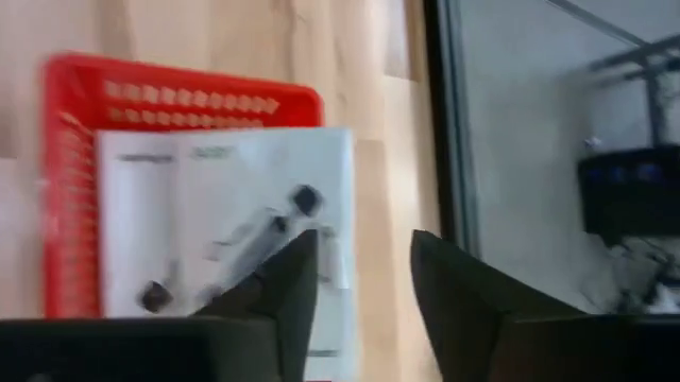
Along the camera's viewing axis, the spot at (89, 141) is 17.6 centimeters out.
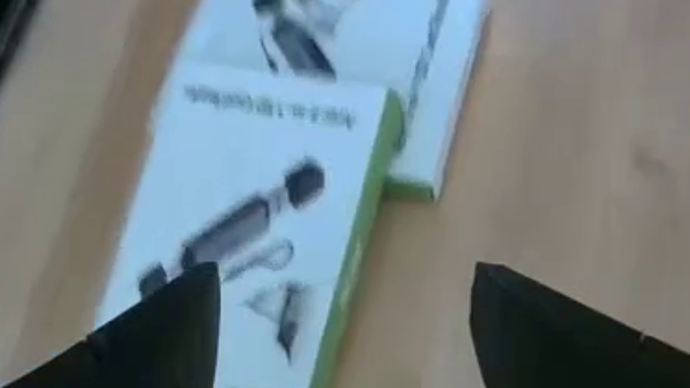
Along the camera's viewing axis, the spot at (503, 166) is 20.6 centimeters out.
